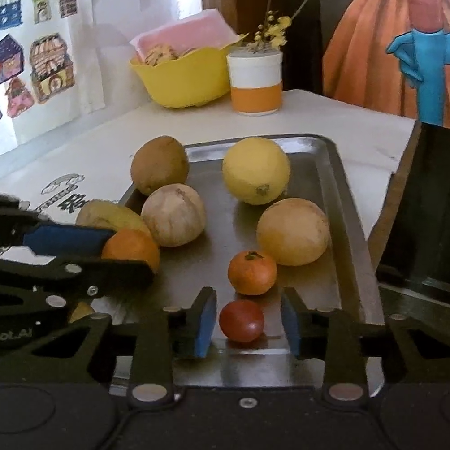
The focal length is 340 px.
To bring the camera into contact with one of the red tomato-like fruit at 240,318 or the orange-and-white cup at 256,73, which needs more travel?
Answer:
the orange-and-white cup
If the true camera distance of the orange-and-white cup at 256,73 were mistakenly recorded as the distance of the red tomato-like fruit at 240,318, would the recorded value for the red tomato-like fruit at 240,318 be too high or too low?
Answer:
too high
